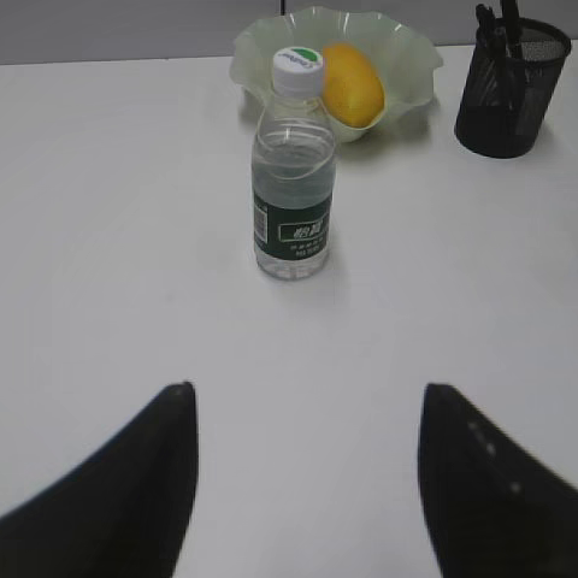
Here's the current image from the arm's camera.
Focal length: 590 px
Question: What are the coordinates, in meters, of the bottle in a camera-centered frame with axes x right, y down, z forward?
Answer: (-0.001, -0.069, 0.382)

